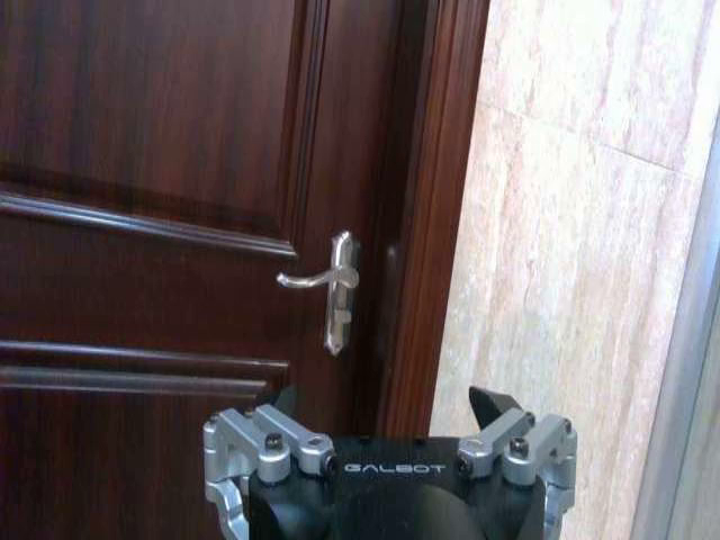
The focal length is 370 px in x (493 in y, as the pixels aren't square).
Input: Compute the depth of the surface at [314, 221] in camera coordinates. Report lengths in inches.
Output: 21.5
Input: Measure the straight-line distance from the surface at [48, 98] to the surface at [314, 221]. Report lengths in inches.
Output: 13.3
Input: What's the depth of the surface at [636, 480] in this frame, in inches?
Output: 27.1
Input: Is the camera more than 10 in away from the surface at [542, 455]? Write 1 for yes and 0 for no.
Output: 0
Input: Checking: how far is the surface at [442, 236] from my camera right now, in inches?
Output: 19.0
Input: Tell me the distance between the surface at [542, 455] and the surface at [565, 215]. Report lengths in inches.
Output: 20.3
